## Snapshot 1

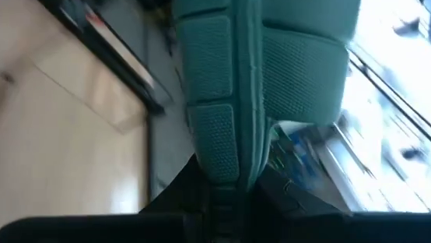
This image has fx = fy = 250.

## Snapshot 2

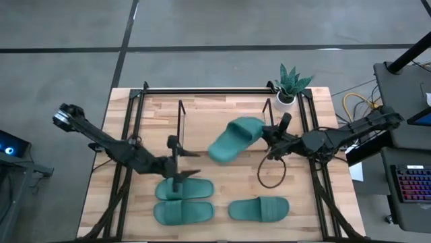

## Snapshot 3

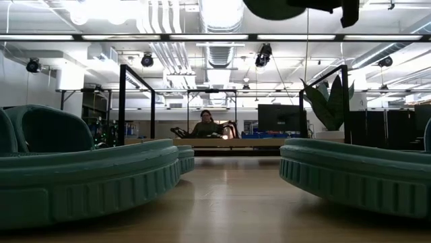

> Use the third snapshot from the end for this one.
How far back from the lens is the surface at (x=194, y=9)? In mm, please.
Approximately 73 millimetres
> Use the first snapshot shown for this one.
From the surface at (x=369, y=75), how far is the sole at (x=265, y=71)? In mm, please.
Approximately 3371 millimetres
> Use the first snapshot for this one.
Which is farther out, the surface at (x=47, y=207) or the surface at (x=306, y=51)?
The surface at (x=47, y=207)
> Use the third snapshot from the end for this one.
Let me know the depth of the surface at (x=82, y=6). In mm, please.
Approximately 596 millimetres
